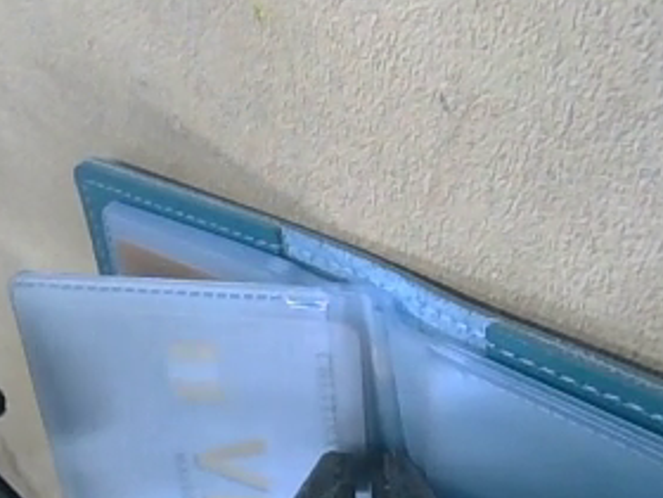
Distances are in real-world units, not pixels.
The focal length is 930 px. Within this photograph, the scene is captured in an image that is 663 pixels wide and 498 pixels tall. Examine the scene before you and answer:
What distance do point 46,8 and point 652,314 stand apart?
0.132m

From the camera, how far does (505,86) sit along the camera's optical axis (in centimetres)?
10.9

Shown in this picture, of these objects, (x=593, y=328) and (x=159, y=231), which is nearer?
(x=593, y=328)

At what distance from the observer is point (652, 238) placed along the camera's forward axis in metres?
0.101

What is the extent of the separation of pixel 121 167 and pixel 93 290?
35 millimetres

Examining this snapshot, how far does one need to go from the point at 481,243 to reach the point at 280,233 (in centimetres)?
3.7

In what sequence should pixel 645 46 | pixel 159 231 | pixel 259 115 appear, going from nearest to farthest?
1. pixel 645 46
2. pixel 259 115
3. pixel 159 231

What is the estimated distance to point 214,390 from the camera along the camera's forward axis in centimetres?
15.2

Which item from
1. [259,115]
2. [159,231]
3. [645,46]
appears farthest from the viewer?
[159,231]

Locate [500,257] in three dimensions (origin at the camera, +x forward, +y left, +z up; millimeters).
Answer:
(119, -22, -1)

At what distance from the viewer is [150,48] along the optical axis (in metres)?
0.163

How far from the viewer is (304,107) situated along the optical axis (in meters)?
0.138

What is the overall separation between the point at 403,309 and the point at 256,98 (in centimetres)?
4.0

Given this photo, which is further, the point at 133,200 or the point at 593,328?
the point at 133,200

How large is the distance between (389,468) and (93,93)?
0.095 m

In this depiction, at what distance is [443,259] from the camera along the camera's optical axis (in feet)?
0.415

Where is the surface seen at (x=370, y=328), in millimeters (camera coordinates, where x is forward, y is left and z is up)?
(137, -6, -12)

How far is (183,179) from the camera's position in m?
0.170

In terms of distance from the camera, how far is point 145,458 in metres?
0.161

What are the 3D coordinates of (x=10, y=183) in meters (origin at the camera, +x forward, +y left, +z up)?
(0.231, 0.077, 0.015)

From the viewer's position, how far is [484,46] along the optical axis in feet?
0.360

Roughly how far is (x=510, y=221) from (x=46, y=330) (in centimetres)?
8.0

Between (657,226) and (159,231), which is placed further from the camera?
(159,231)
